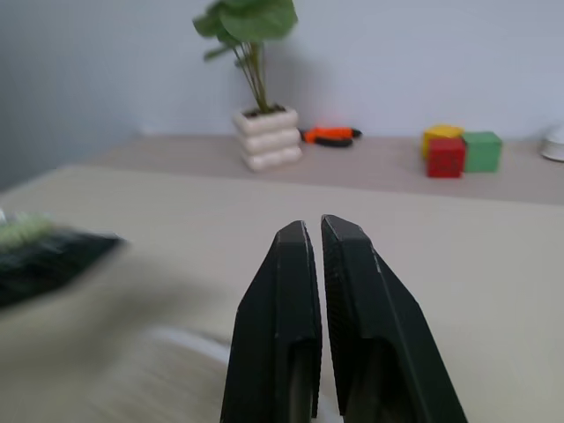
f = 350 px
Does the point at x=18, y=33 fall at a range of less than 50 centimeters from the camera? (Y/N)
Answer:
N
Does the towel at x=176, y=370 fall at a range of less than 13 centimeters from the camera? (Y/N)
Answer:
N
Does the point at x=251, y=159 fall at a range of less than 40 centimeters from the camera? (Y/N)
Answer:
N
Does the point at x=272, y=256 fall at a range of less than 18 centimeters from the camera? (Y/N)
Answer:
Y
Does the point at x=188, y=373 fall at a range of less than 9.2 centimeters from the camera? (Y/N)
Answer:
N
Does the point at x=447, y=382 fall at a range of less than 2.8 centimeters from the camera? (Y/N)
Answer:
N
